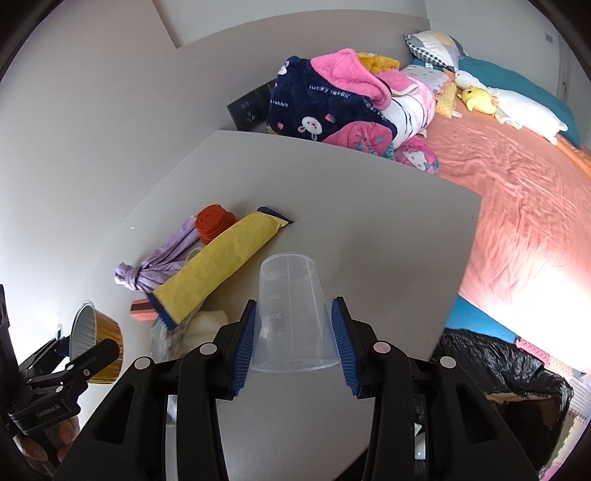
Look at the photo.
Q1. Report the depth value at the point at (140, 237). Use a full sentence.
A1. The point at (140, 237) has a depth from the camera of 0.297 m.

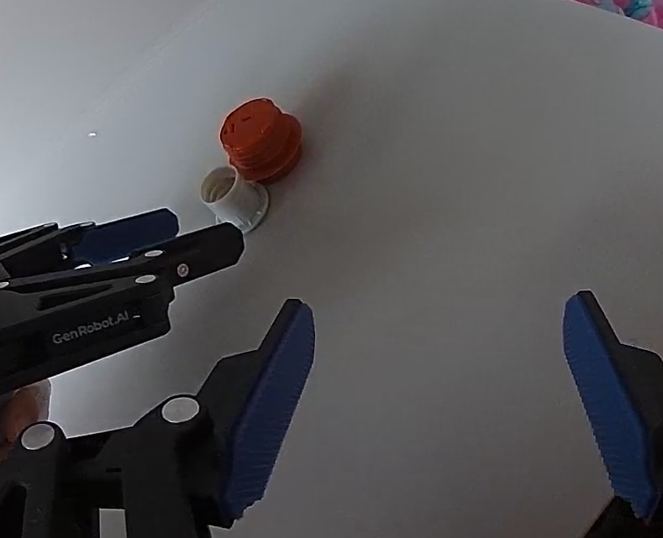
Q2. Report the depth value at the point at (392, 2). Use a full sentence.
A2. The point at (392, 2) has a depth from the camera of 0.313 m.

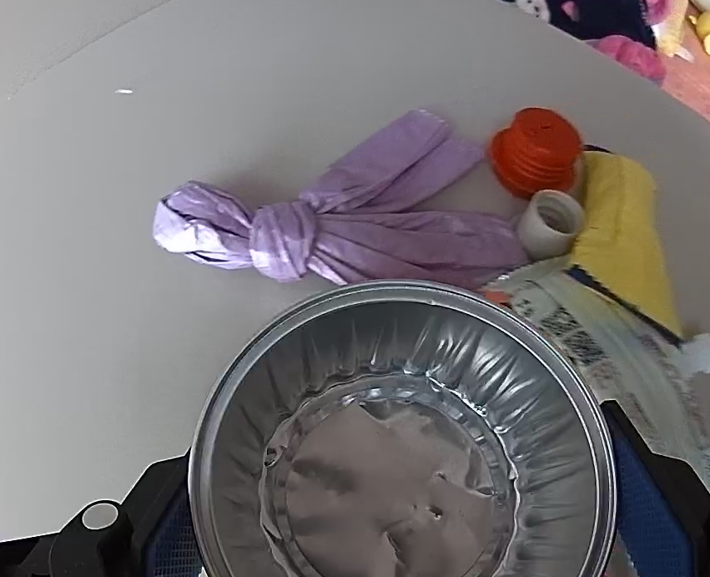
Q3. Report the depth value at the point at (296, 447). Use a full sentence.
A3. The point at (296, 447) has a depth from the camera of 0.099 m.

